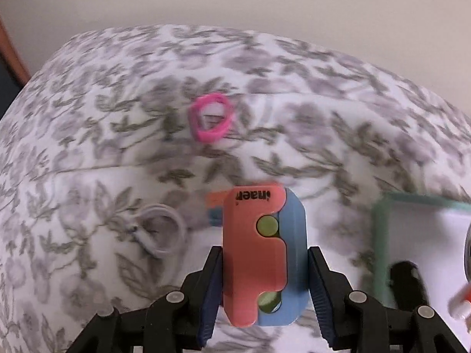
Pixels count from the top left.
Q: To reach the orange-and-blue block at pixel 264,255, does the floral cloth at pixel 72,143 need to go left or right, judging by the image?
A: Right
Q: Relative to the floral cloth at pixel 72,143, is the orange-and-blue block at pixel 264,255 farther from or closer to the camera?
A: Closer
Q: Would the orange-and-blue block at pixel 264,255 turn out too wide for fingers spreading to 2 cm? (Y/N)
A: Y
